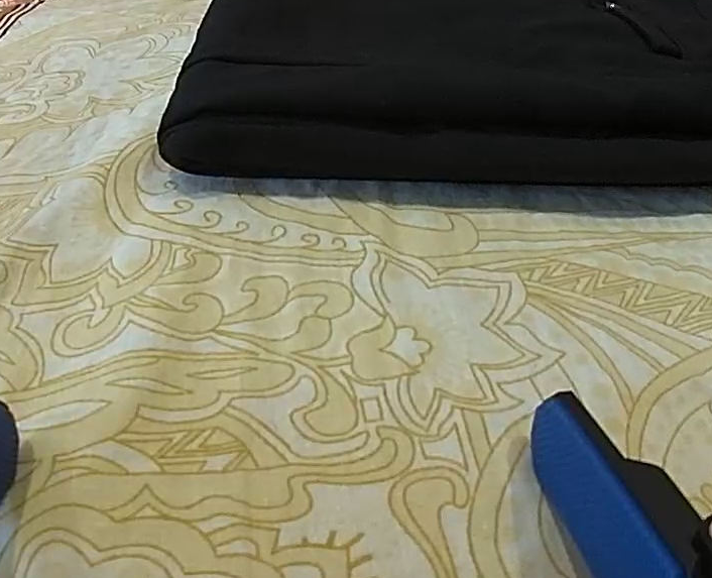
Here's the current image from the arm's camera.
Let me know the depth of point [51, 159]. 197 mm
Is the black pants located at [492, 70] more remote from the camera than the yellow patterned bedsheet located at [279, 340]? yes
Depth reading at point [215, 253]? 165 mm
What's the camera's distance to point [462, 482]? 118 mm
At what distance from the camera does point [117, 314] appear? 144 mm
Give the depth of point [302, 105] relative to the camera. 183 mm
